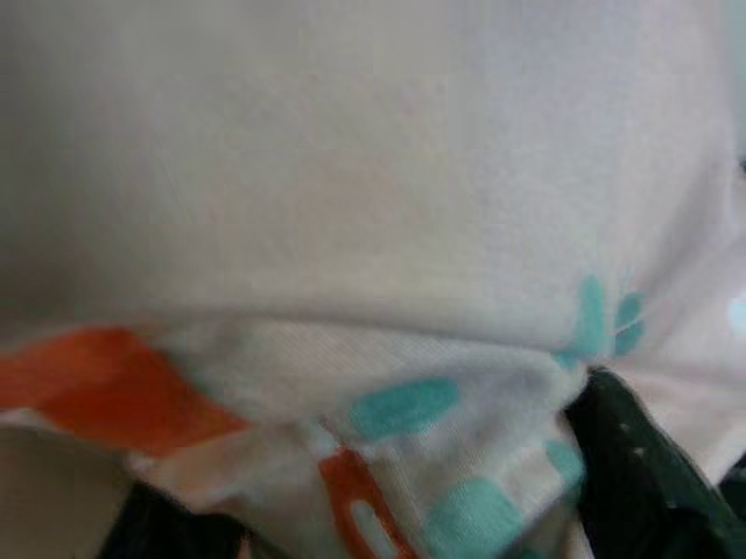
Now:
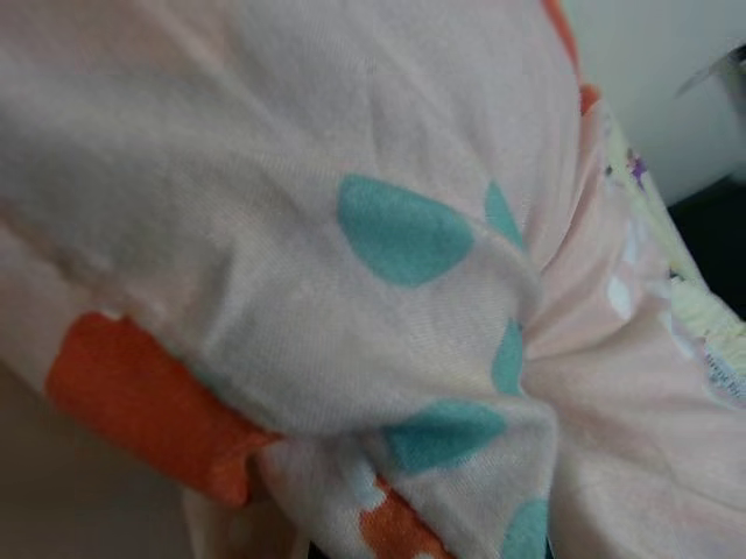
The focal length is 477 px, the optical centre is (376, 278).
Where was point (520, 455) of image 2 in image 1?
moved
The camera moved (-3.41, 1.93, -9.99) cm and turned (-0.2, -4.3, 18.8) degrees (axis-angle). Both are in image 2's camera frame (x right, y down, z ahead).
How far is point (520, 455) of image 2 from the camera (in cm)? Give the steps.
Same point in image 1: it moved, so can't triangulate
Depth by eye ≈ 6.6 cm
